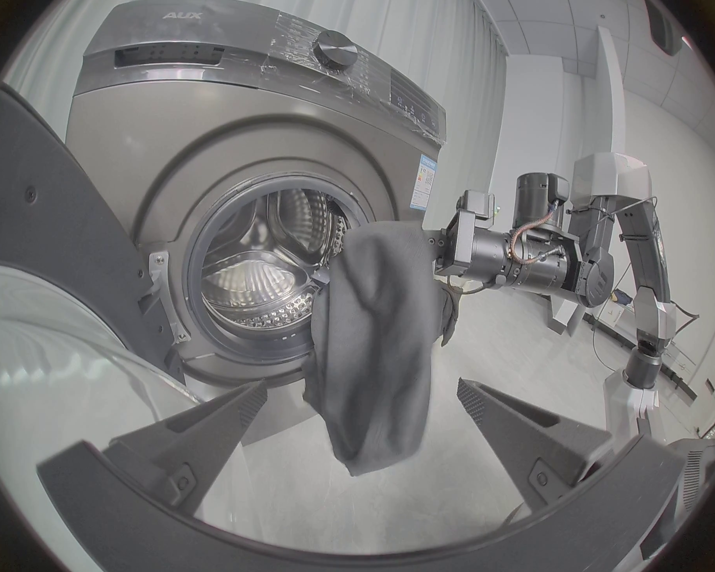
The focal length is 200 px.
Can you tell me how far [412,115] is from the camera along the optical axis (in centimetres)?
27.4

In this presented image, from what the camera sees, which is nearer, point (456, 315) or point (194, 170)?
point (194, 170)

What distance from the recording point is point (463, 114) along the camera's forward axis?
1.149 meters

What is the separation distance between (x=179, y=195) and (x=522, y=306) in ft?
7.692

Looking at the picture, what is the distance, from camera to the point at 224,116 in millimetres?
146

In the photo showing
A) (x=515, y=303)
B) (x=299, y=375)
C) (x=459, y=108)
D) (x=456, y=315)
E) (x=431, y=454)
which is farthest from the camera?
(x=515, y=303)

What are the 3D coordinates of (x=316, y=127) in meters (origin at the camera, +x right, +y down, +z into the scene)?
(-0.053, -0.205, 0.218)

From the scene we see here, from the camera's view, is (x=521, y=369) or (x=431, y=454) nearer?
(x=431, y=454)

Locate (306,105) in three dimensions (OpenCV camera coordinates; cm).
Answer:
(-6.2, -21.7, 18.8)

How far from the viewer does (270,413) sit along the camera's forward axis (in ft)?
1.334

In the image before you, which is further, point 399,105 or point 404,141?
point 404,141

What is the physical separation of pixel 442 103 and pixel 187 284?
5.279 ft

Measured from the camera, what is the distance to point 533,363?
2.931 feet

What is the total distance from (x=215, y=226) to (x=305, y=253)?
43.8cm

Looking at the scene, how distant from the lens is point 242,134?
6.85 inches

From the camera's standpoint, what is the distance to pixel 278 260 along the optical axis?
0.586 metres

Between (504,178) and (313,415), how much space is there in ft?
8.922

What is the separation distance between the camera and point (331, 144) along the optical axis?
242mm

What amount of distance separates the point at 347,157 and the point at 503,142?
8.637 ft

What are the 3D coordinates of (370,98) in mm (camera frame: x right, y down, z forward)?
(18, -265, 221)

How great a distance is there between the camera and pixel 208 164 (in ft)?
0.551

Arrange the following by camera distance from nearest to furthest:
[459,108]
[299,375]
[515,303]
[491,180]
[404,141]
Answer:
[404,141], [299,375], [459,108], [515,303], [491,180]

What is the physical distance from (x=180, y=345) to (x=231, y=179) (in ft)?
0.781
